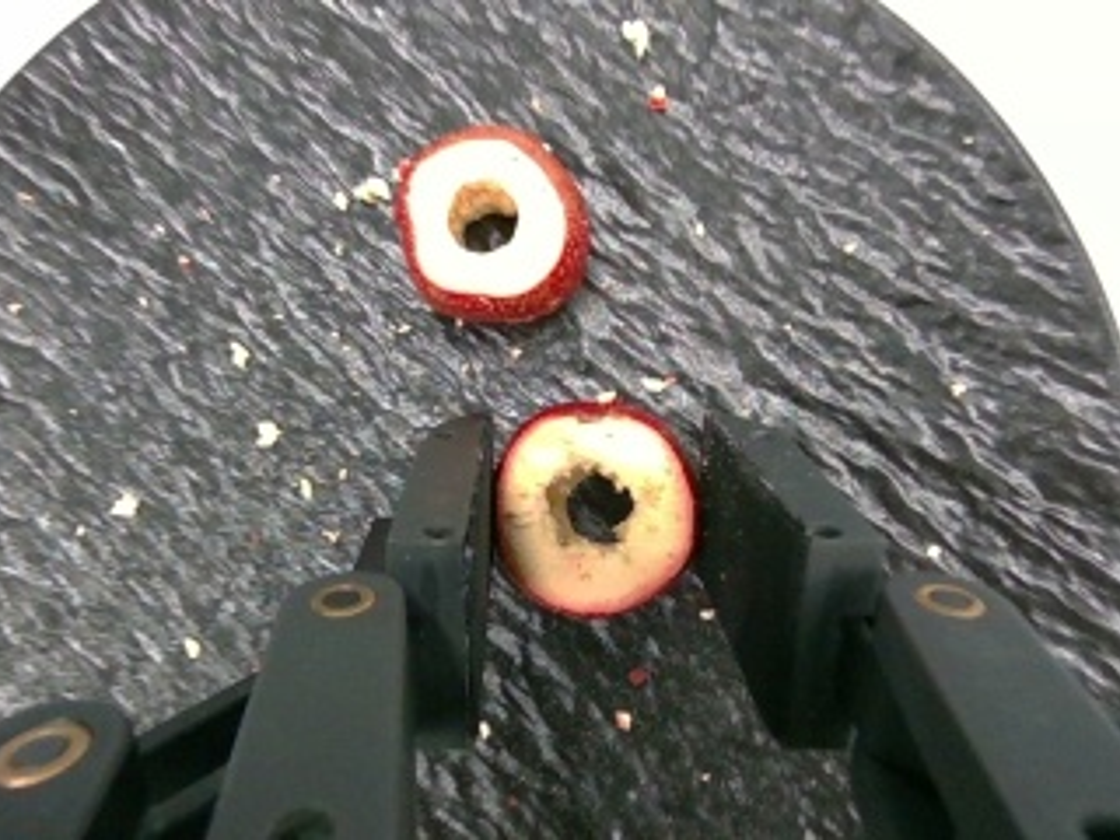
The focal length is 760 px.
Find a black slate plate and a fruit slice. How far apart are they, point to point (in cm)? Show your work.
Black slate plate: pixel (845, 271), depth ≈ 11.9 cm
Fruit slice: pixel (488, 204), depth ≈ 11.6 cm
Difference in the image plane ≈ 5.7 cm
Depth difference = 11.9 - 11.6 = 0.3 cm
Straight-line distance = sqrt(difference in the image plane^2 + depth difference^2) = sqrt(5.7^2 + 0.3^2) = 5.7 cm
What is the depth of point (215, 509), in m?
0.134
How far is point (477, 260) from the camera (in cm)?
11.3
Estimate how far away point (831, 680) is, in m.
0.072
